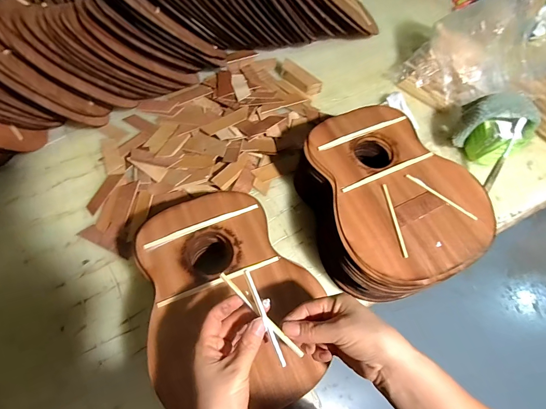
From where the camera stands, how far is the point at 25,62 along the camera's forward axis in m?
0.532

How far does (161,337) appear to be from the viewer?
39.9 cm

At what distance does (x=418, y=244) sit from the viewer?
0.481 meters

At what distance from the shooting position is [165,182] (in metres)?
0.592

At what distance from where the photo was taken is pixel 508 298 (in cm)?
140.4

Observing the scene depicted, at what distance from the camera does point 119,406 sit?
1.439 ft

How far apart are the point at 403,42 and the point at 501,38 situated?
264 millimetres

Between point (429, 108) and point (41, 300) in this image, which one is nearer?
point (41, 300)

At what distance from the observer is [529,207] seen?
2.199 ft

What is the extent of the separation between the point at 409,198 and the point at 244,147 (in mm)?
313

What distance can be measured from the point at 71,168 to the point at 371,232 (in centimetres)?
57.8

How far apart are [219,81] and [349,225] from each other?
45.6 centimetres

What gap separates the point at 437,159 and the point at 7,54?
719 millimetres

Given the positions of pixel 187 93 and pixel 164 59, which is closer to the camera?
pixel 164 59

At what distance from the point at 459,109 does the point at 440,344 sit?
109.9 centimetres

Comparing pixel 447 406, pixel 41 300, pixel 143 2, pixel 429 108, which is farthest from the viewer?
pixel 429 108

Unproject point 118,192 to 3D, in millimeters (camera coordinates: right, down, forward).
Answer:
(-290, -21, 592)

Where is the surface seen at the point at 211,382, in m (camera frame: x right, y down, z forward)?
(-0.058, 0.169, 0.290)

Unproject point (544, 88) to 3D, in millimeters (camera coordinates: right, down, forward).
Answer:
(622, -263, 801)

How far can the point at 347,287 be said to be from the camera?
538 mm

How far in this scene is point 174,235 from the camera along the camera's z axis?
0.466 m

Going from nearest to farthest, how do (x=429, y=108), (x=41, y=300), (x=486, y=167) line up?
(x=41, y=300) < (x=486, y=167) < (x=429, y=108)

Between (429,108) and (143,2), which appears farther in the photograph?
(429,108)
